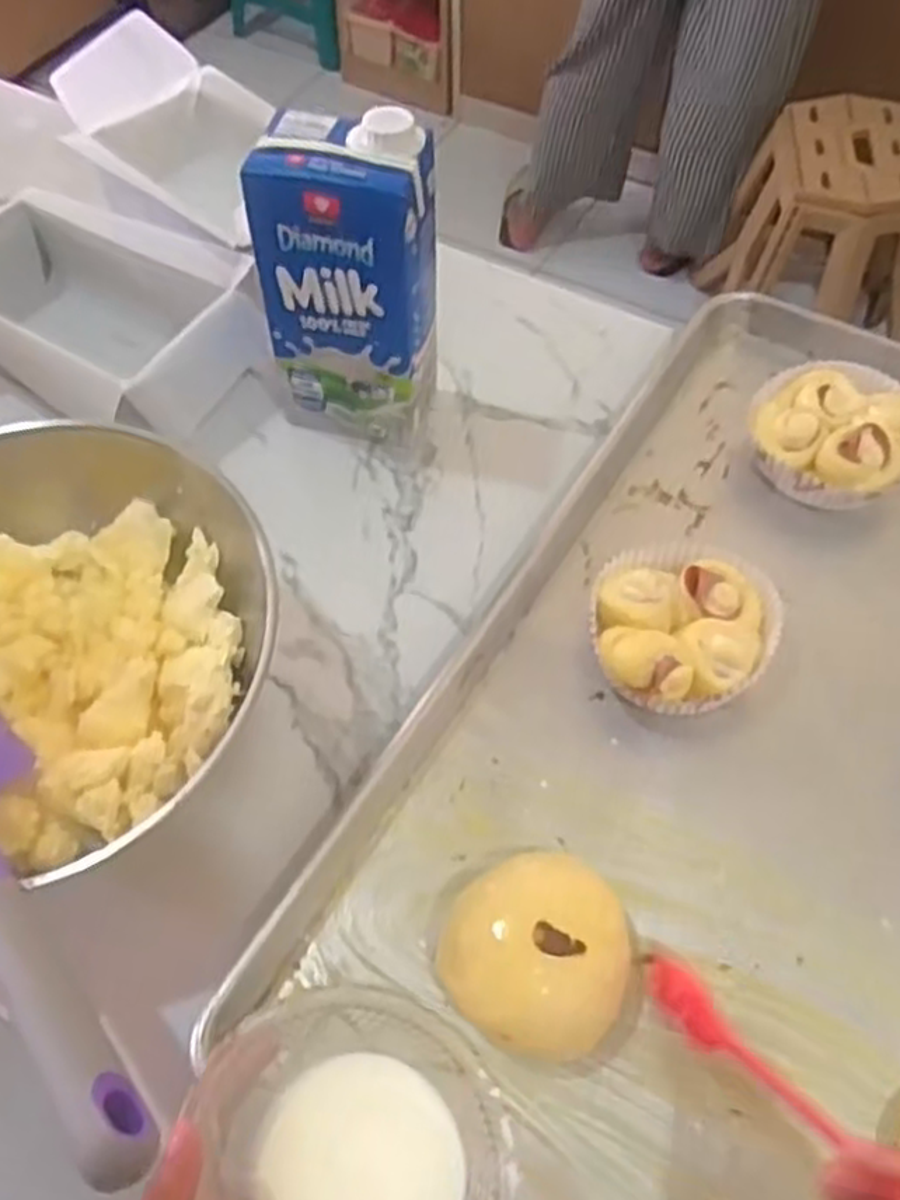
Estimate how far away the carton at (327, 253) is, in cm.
59.9
